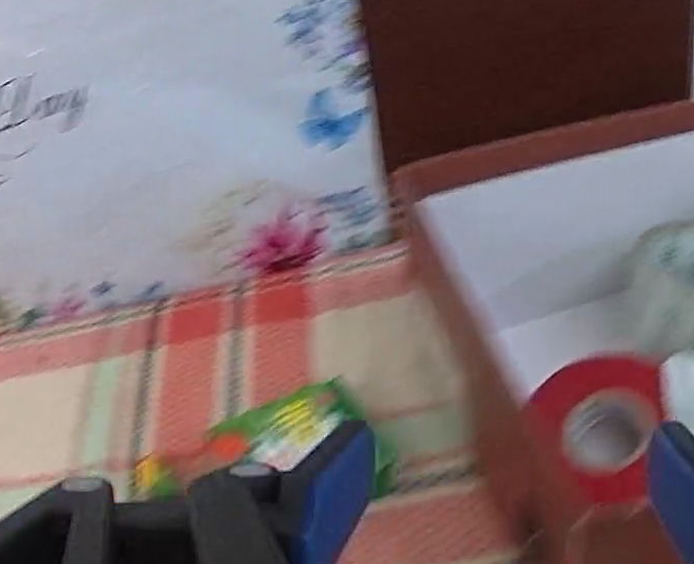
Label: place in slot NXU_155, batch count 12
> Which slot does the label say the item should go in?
The label says it should go in slot NXU_155.
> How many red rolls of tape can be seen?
Just one
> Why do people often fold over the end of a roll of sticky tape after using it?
It makes the end easy to find and lift the next time the tape is needed.
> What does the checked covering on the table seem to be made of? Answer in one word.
Fabric
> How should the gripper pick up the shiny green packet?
Pinch it gently by an edge so the thin wrapper doesn't tear and whatever is inside isn't crushed.
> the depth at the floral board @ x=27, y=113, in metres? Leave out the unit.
0.382
